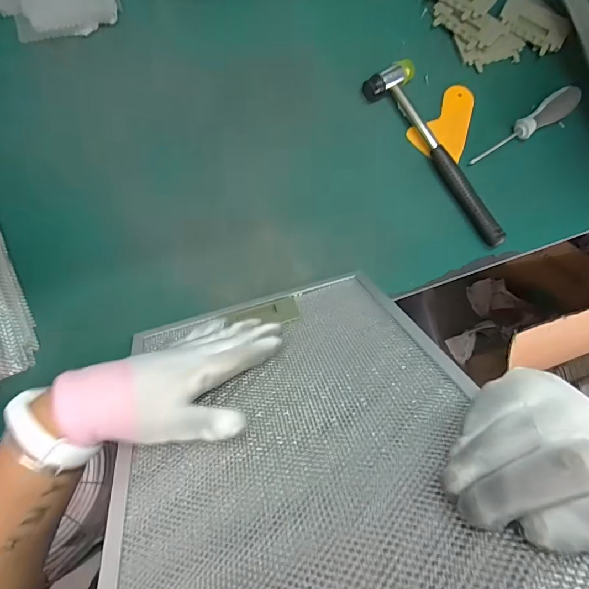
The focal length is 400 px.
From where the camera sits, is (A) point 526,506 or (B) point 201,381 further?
(B) point 201,381

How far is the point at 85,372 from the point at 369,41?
49.0 cm

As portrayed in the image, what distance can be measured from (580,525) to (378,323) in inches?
8.27

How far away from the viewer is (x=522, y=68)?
50.5cm

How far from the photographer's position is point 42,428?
0.897 ft

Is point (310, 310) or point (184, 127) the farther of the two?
point (184, 127)

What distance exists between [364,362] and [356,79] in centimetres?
35.2

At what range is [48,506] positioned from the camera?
0.288 meters

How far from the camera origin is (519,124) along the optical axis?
1.581 feet

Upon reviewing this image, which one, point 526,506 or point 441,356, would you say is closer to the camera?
point 526,506

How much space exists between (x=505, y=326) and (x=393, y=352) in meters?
1.019

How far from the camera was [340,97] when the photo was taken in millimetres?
483

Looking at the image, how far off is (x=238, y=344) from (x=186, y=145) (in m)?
0.249

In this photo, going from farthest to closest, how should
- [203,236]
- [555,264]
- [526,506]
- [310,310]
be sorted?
[555,264]
[203,236]
[310,310]
[526,506]

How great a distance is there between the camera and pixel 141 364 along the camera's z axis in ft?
1.051

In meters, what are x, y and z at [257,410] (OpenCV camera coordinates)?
(-0.029, 0.092, 0.321)

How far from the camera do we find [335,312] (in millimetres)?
396

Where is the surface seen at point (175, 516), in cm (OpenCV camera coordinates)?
(-7.9, 14.7, 26.7)

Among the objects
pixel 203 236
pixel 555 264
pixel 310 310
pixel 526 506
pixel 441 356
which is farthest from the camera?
pixel 555 264

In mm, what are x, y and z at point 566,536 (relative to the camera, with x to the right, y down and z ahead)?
(115, 102, 170)

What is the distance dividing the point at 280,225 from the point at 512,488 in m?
0.350

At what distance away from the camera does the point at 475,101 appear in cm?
49.6

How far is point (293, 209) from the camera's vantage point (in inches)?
18.40
